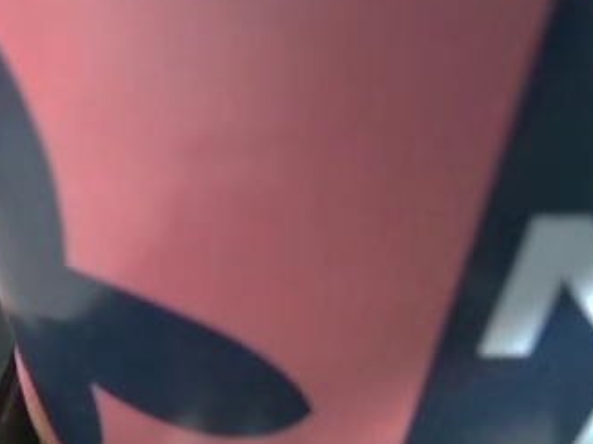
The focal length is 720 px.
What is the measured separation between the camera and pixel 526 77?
0.04m

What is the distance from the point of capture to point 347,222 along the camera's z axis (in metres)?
0.04

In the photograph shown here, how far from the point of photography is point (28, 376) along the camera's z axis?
0.06m

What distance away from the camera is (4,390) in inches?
2.39

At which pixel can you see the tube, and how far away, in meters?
(260,136), 0.039 meters

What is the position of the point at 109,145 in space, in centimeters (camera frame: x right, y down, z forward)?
(-1.1, -0.4, 4.1)

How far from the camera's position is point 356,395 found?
0.05 meters

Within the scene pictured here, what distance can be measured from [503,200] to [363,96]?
0.01 meters

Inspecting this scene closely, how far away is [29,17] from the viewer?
0.127 ft

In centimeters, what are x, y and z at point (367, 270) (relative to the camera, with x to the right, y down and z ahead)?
(0.4, 0.3, 4.3)

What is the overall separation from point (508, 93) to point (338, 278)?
1.4cm

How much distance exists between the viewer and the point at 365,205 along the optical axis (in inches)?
1.59

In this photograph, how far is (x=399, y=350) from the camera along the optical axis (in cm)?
4.7
